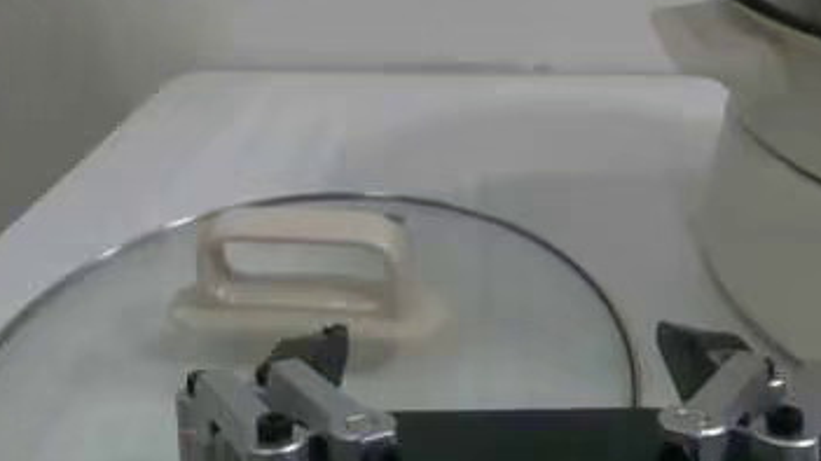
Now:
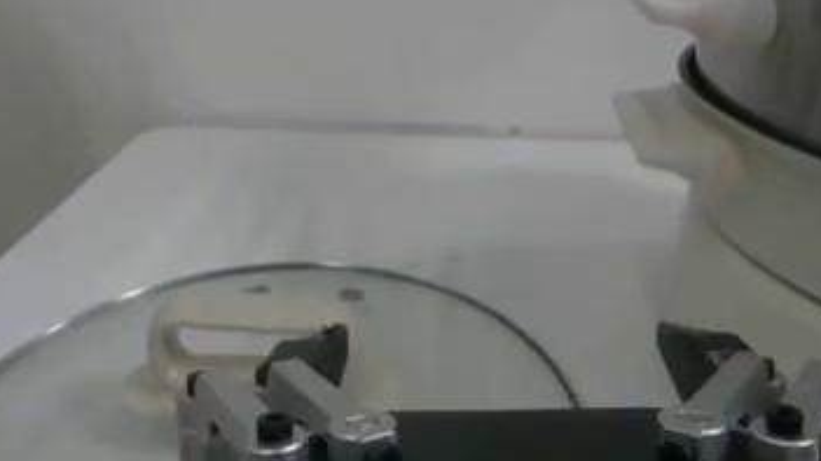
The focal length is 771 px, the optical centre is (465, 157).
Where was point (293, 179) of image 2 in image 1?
[325, 116]
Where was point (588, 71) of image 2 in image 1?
[617, 4]
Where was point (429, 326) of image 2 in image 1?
[467, 249]
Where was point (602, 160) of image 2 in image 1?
[633, 93]
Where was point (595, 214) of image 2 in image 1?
[628, 144]
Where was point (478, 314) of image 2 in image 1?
[515, 238]
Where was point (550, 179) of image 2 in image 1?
[582, 112]
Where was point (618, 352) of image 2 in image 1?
[656, 271]
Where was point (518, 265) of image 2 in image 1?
[552, 193]
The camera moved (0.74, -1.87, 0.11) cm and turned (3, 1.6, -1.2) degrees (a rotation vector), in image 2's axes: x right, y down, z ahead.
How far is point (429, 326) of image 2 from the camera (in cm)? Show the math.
Same point in image 1: (467, 249)
Lens distortion: small
Corrected for the turn = (467, 249) rotated by (-3, -1.6, 1.2) degrees = (443, 290)
Parallax in y = 290 - 326 = -36 px
Pixels from centre = 290 - 157 = 133 px
Depth = (focal length * move down - pixels from centre * move ahead) / parallax = (771 * (-1.87) - 133 * 0.11) / (-36) = (-1441.77 - 14.63) / (-36) = -1456.4 / (-36) = 40.5 cm
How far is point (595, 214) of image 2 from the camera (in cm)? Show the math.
Same point in image 1: (628, 144)
Lens distortion: small
Corrected for the turn = (628, 144) rotated by (-3, -1.6, 1.2) degrees = (606, 188)
Parallax in y = 188 - 214 = -26 px
Pixels from centre = 188 - 157 = 31 px
Depth = (focal length * move down - pixels from centre * move ahead) / parallax = (771 * (-1.87) - 31 * 0.11) / (-26) = (-1441.77 - 3.41) / (-26) = -1445.18 / (-26) = 55.6 cm
